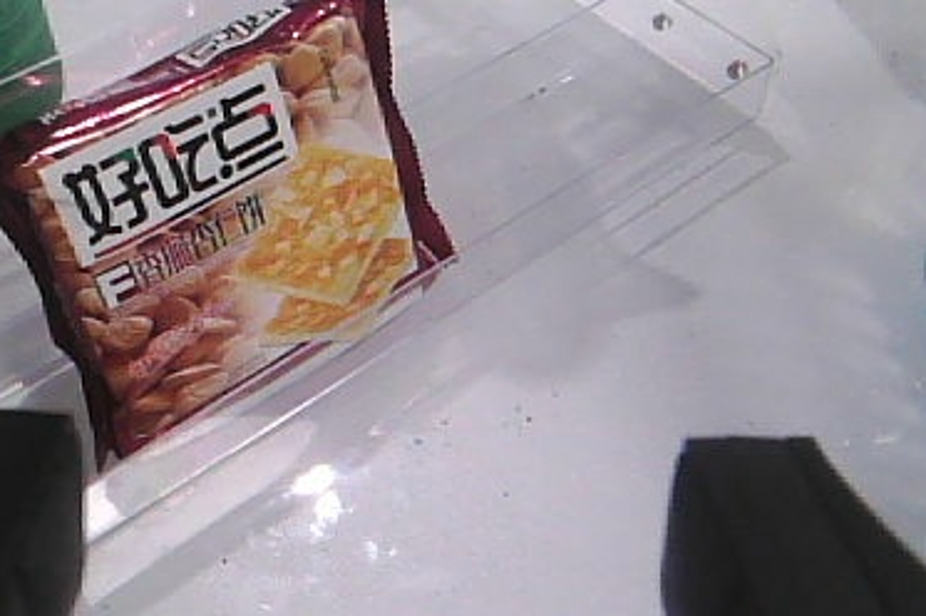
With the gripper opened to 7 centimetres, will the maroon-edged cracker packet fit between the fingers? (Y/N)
N
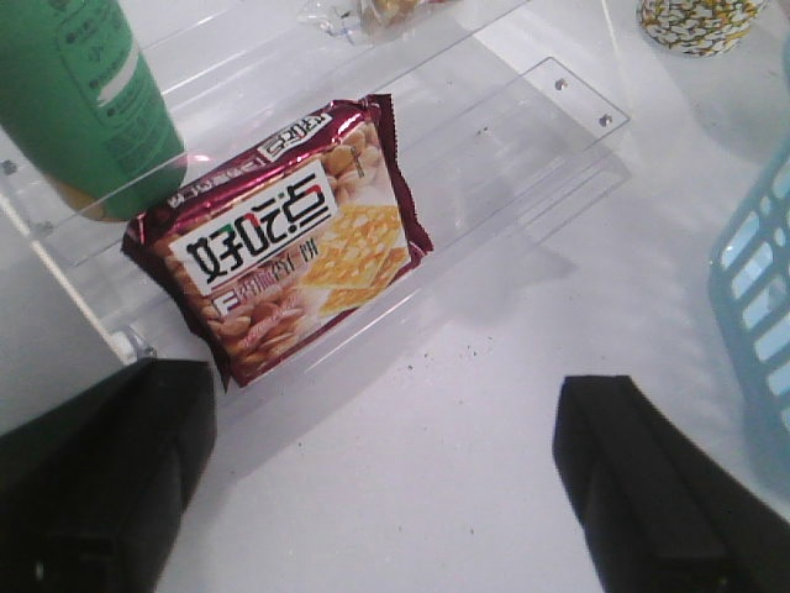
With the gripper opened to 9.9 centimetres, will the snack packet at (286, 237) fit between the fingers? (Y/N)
N
